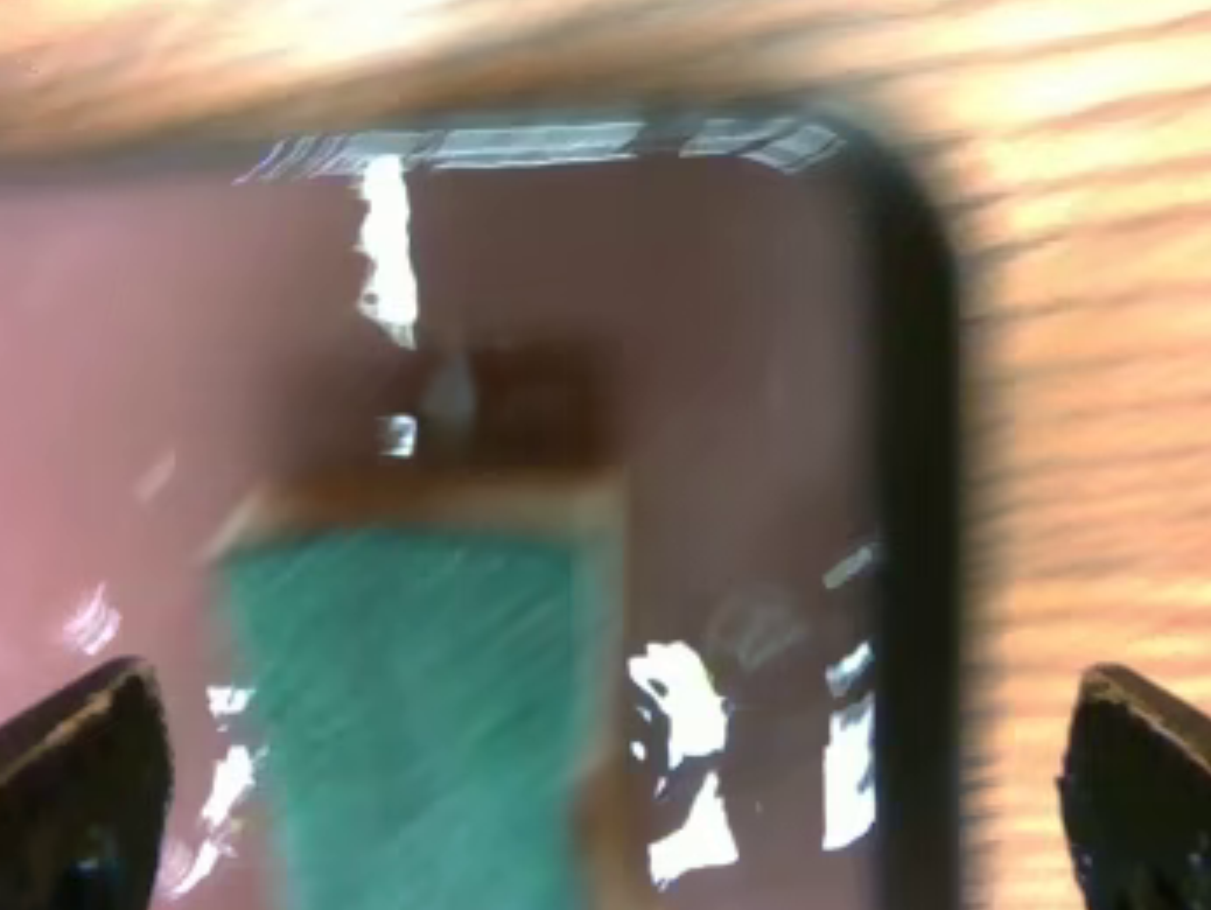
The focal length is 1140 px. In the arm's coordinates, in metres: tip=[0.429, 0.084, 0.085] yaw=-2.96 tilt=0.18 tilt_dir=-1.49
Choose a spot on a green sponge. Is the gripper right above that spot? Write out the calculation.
Green sponge: pixel (418, 631)
Spot straight below the gripper: (605, 394)
Offset right in the image: about -0.028 m
Offset up in the image: about -0.030 m
Image right, in the arm's axes = (cos(yaw), sin(yaw)) = (cos(-2.96), sin(-2.96)) = (-0.984, -0.181)
Image up, in the arm's axes = (-sin(yaw), cos(yaw)) = (0.181, -0.984)
Move = offset right * image right + offset up * image up = -0.028 * (-0.984, -0.181) + (-0.030) * (0.181, -0.984) = (0.022, 0.035) m
Target = tip + move = (0.429, 0.084) + (0.022, 0.035) = (0.451, 0.119) m
Length of the move = sqrt(0.022^2 + 0.035^2) = 0.041 m
Lined up (within 0.02 m)? 0.041 >= 0.02, so no
